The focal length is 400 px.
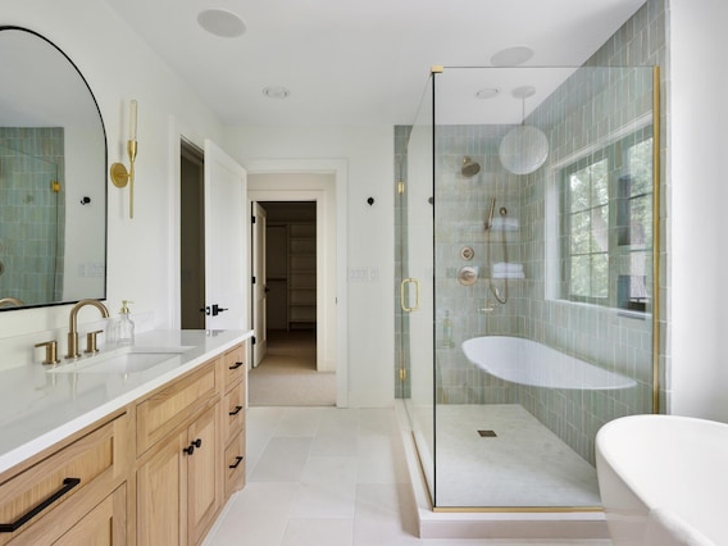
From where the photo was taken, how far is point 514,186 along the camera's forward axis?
1.92m

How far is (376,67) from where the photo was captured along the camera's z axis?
8.36ft

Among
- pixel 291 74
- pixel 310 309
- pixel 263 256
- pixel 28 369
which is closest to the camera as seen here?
pixel 28 369

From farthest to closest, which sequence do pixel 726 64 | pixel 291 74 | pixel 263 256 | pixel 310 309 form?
pixel 310 309 > pixel 263 256 > pixel 291 74 > pixel 726 64

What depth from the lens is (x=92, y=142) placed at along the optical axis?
177cm

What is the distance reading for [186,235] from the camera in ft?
12.6

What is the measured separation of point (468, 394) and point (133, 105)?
2.16m

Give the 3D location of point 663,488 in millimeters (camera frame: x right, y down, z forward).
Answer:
(1120, 808, 1506)

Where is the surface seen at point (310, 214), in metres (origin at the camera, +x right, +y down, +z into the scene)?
(-0.97, -1.06, 7.26)

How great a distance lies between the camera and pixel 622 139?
1937mm

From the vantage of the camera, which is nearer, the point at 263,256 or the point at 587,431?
the point at 587,431

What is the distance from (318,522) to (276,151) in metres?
2.82

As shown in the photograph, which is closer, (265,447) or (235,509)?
(235,509)

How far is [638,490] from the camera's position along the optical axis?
116 centimetres

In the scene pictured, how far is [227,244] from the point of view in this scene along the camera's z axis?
10.0 feet

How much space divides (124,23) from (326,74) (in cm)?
115

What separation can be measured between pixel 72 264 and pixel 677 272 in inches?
104

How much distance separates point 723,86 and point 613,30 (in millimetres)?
632

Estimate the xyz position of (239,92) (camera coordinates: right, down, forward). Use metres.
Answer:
(-0.90, -1.30, 2.87)

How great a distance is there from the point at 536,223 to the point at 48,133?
6.91ft

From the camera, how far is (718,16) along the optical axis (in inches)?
71.2

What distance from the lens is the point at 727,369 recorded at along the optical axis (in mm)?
1822

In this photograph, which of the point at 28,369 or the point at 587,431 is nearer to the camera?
the point at 28,369
